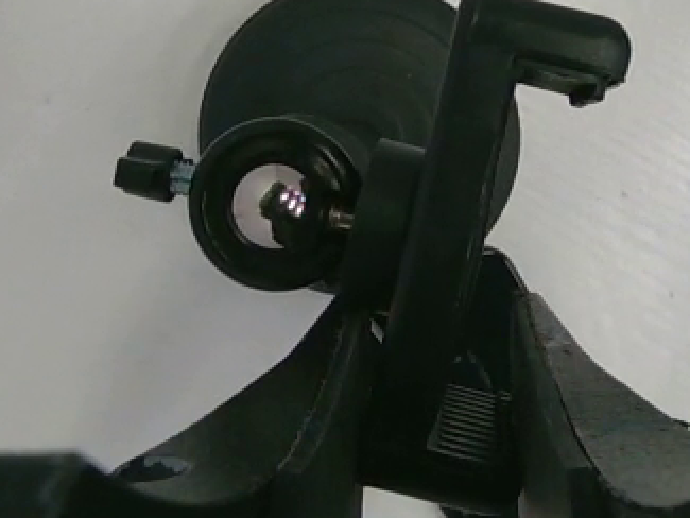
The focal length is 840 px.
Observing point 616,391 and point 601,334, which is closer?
point 616,391

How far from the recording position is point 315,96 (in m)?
0.274

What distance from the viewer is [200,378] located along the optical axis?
1.055ft

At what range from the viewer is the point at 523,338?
0.117m

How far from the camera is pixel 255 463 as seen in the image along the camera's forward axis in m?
0.078

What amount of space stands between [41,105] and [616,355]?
23.5cm

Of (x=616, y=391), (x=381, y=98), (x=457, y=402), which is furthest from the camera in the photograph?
(x=381, y=98)

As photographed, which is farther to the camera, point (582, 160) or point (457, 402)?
point (582, 160)

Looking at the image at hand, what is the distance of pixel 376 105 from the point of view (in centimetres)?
27.3

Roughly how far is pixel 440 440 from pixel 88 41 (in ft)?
0.781

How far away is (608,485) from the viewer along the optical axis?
6.5 centimetres

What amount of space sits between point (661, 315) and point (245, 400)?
0.258m

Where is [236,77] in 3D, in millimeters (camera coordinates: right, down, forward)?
(-35, -61, 281)

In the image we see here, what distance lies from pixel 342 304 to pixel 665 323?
0.222 metres

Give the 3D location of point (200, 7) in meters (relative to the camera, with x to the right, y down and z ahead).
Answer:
(-0.052, -0.092, 0.308)

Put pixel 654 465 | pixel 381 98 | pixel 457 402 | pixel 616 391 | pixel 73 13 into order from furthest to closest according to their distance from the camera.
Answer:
pixel 73 13 → pixel 381 98 → pixel 457 402 → pixel 616 391 → pixel 654 465

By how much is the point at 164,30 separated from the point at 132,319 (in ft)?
0.348

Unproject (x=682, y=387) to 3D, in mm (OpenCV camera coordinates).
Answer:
(135, 52, 321)

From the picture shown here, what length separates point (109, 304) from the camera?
31.9 centimetres

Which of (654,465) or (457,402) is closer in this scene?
(654,465)

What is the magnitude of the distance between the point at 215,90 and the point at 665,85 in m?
0.170

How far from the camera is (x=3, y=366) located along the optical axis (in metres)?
0.322

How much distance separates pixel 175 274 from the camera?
1.043 ft
